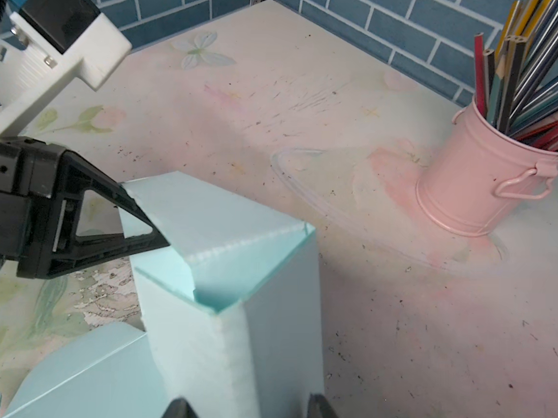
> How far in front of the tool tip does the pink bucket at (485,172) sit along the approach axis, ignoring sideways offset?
0.23 m in the pointing direction.
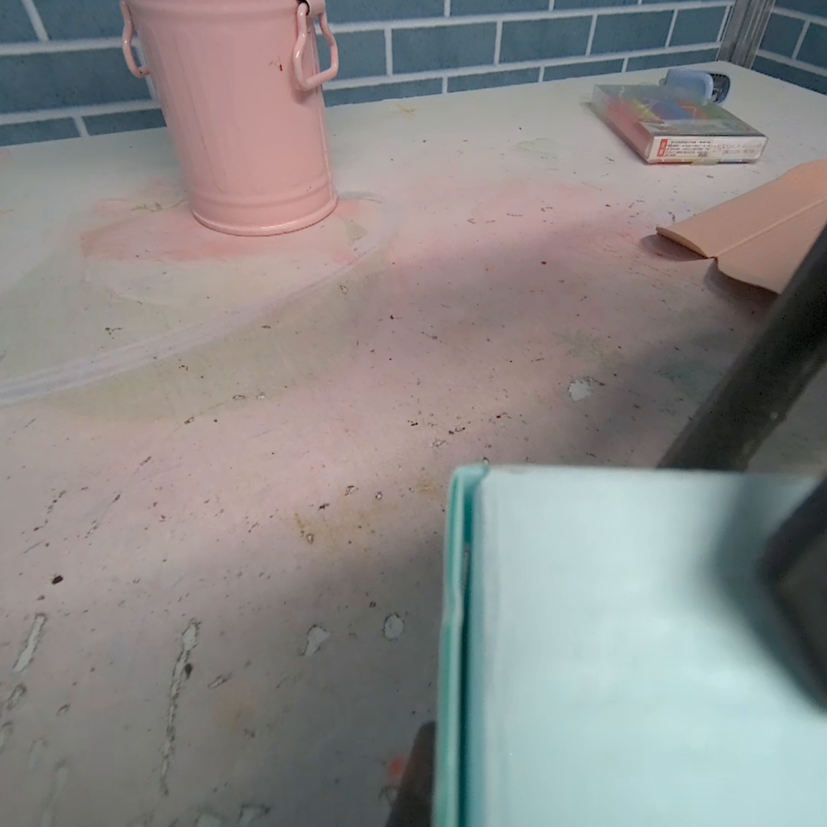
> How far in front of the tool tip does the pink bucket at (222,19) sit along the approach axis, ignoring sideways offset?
0.24 m in the pointing direction.
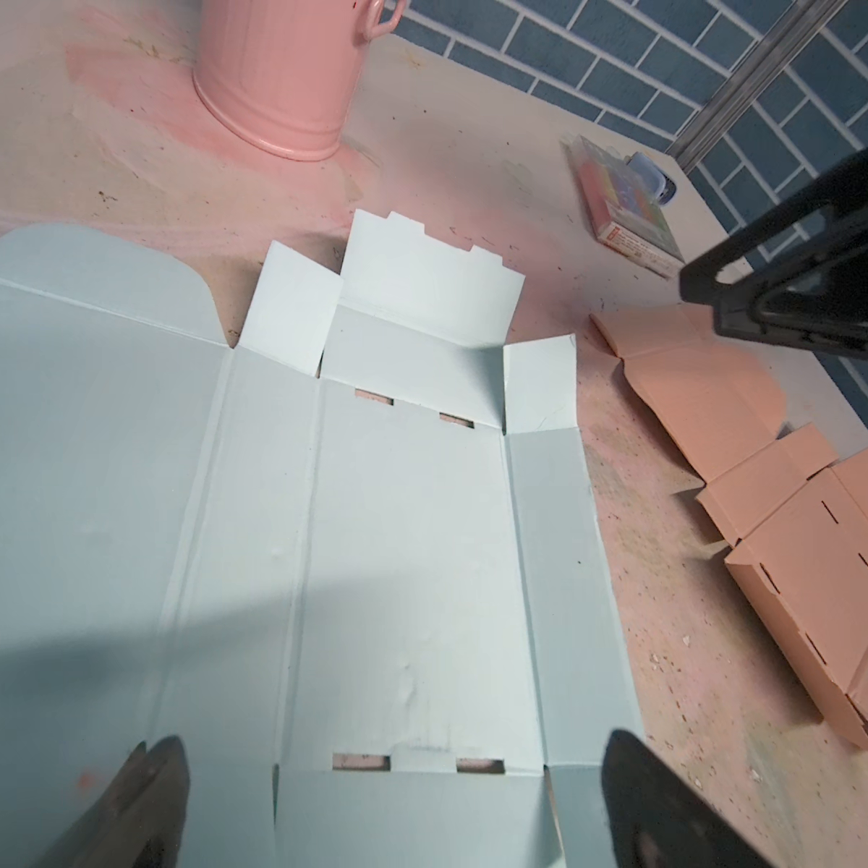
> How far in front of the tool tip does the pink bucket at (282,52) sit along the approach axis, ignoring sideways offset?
0.26 m in the pointing direction.
